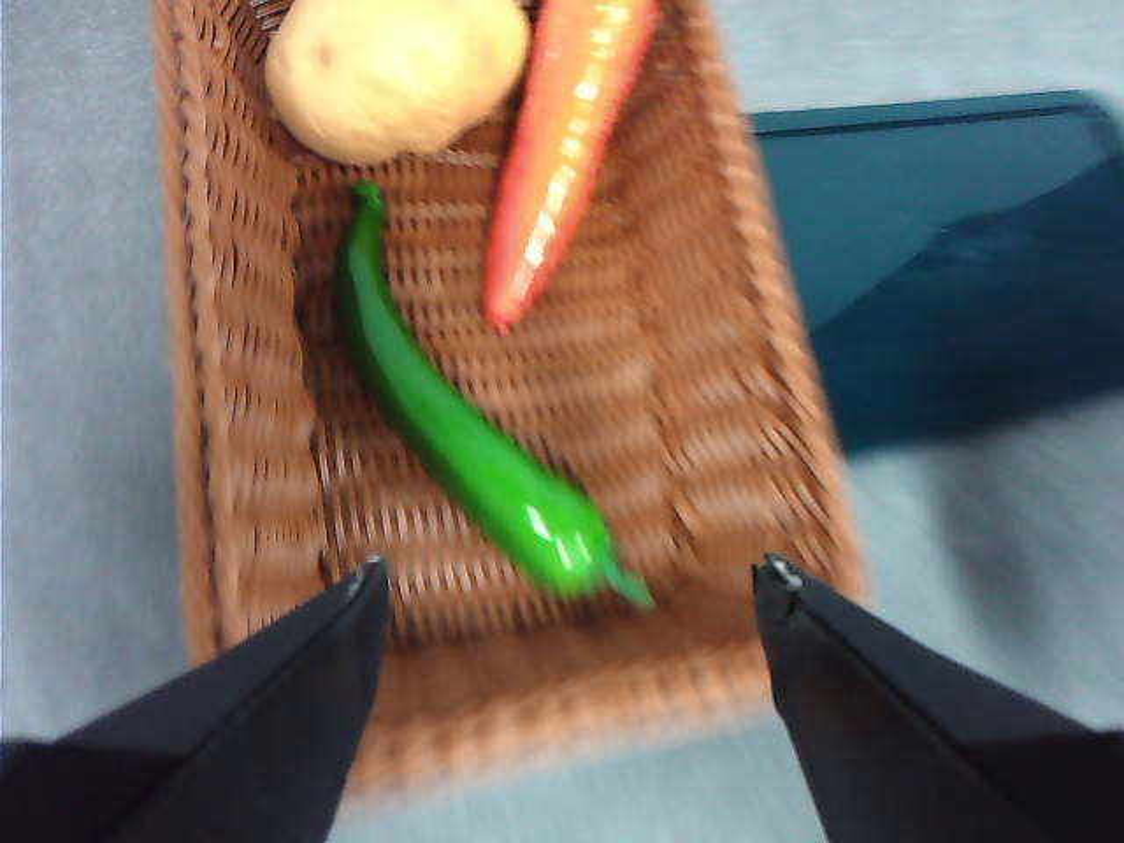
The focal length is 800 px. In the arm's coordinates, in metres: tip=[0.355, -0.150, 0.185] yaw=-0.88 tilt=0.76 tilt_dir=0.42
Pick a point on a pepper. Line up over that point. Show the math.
Pepper: pixel (461, 441)
Where the gripper would land: (472, 669)
Gap right in the picture: about -0.008 m
Gap up in the picture: about 0.070 m
Picture right, in the arm's axes = (cos(yaw), sin(yaw)) = (cos(-0.88), sin(-0.88)) = (0.637, -0.771)
Picture up, in the arm's axes = (-sin(yaw), cos(yaw)) = (0.771, 0.637)
Move = gap right * picture right + gap up * picture up = -0.008 * (0.637, -0.771) + 0.070 * (0.771, 0.637) = (0.049, 0.051) m
Target = tip + move = (0.355, -0.150) + (0.049, 0.051) = (0.404, -0.099) m
Length of the move = sqrt(0.049^2 + 0.051^2) = 0.071 m
Lined up before moving (within 0.02 m)? 0.071 >= 0.02, so no
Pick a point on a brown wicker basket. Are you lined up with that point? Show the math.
Brown wicker basket: pixel (756, 376)
Where the gripper would land: (472, 669)
Gap right in the picture: about 0.091 m
Gap up in the picture: about 0.097 m
Picture right, in the arm's axes = (cos(yaw), sin(yaw)) = (cos(-0.88), sin(-0.88)) = (0.637, -0.771)
Picture up, in the arm's axes = (-sin(yaw), cos(yaw)) = (0.771, 0.637)
Move = gap right * picture right + gap up * picture up = 0.091 * (0.637, -0.771) + 0.097 * (0.771, 0.637) = (0.133, -0.008) m
Target = tip + move = (0.355, -0.150) + (0.133, -0.008) = (0.488, -0.158) m
Length of the move = sqrt(0.133^2 + (-0.008)^2) = 0.133 m
Lined up (within 0.02 m)? 0.133 >= 0.02, so no
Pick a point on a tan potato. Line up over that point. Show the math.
Tan potato: pixel (396, 72)
Where the gripper would land: (472, 669)
Gap right in the picture: about -0.038 m
Gap up in the picture: about 0.187 m
Picture right, in the arm's axes = (cos(yaw), sin(yaw)) = (cos(-0.88), sin(-0.88)) = (0.637, -0.771)
Picture up, in the arm's axes = (-sin(yaw), cos(yaw)) = (0.771, 0.637)
Move = gap right * picture right + gap up * picture up = -0.038 * (0.637, -0.771) + 0.187 * (0.771, 0.637) = (0.120, 0.148) m
Target = tip + move = (0.355, -0.150) + (0.120, 0.148) = (0.475, -0.002) m
Length of the move = sqrt(0.120^2 + 0.148^2) = 0.191 m
Lined up before moving (within 0.02 m)? 0.191 >= 0.02, so no
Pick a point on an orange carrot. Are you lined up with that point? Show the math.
Orange carrot: pixel (562, 148)
Where the gripper would land: (472, 669)
Gap right in the picture: about 0.021 m
Gap up in the picture: about 0.178 m
Picture right, in the arm's axes = (cos(yaw), sin(yaw)) = (cos(-0.88), sin(-0.88)) = (0.637, -0.771)
Picture up, in the arm's axes = (-sin(yaw), cos(yaw)) = (0.771, 0.637)
Move = gap right * picture right + gap up * picture up = 0.021 * (0.637, -0.771) + 0.178 * (0.771, 0.637) = (0.151, 0.097) m
Target = tip + move = (0.355, -0.150) + (0.151, 0.097) = (0.506, -0.053) m
Length of the move = sqrt(0.151^2 + 0.097^2) = 0.179 m
Lined up (within 0.02 m)? 0.179 >= 0.02, so no
